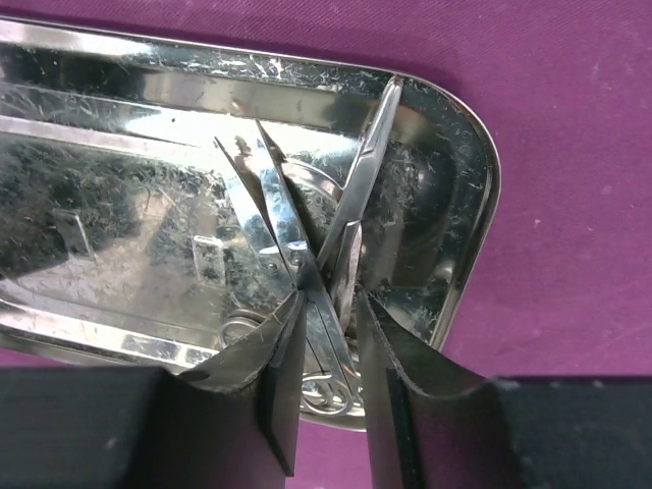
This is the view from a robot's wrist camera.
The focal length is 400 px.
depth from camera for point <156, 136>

12.9 centimetres.

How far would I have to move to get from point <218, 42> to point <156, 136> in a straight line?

3.8 centimetres.

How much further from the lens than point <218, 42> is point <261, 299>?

5.3 centimetres.

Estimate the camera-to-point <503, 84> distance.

10.3 centimetres.

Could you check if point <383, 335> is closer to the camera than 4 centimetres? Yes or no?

No.

